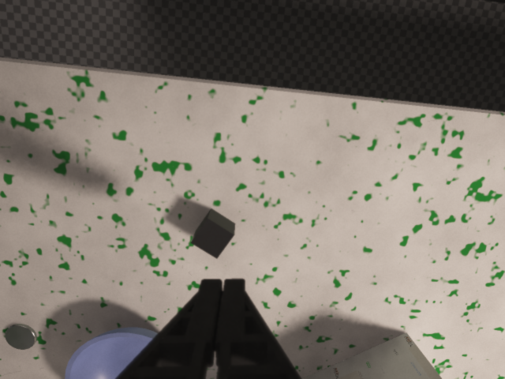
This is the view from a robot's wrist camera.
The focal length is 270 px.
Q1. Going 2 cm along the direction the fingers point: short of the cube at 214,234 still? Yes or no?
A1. Yes

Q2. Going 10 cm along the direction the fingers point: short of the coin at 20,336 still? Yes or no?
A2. No

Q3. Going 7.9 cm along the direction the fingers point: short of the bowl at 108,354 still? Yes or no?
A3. No

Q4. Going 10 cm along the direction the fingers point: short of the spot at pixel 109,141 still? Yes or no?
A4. No

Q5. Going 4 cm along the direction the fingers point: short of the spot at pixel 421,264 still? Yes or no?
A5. Yes

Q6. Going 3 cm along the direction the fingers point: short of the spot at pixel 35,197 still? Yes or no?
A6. Yes

